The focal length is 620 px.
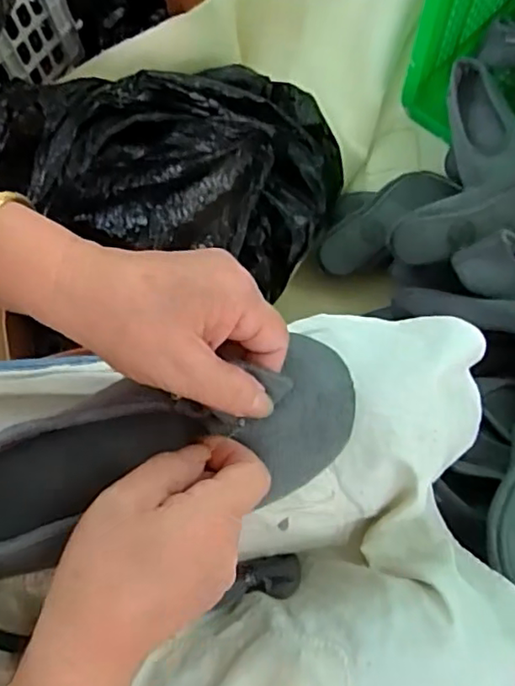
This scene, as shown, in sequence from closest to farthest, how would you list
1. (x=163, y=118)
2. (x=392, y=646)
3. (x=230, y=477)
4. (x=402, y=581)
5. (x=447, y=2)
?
(x=230, y=477)
(x=392, y=646)
(x=402, y=581)
(x=163, y=118)
(x=447, y=2)

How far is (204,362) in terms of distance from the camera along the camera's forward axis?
290 millimetres

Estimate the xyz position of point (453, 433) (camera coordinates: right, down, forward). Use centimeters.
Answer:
(12.6, 5.9, 39.0)

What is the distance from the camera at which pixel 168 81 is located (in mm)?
693

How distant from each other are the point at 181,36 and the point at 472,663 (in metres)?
0.754

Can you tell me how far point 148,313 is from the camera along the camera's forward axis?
0.923 ft

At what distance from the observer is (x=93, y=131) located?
667 millimetres

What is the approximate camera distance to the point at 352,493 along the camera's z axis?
370mm

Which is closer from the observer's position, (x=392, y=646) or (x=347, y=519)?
(x=392, y=646)

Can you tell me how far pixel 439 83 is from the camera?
925mm

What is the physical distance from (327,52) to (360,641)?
3.103 ft

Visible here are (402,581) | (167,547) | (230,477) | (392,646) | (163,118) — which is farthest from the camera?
(163,118)

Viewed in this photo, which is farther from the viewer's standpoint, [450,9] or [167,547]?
[450,9]

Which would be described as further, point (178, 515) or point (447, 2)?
point (447, 2)

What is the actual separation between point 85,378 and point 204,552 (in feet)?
0.513

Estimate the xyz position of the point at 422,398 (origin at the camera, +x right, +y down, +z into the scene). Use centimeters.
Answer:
(9.9, 3.4, 36.6)

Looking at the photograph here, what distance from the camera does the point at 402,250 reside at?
78.2cm

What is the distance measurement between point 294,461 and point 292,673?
121mm

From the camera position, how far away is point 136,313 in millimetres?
280

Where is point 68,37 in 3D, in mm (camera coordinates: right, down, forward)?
(-279, -451, 942)

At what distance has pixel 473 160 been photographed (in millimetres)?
827

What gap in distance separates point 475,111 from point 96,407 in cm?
71.2

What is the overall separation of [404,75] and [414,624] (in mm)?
844
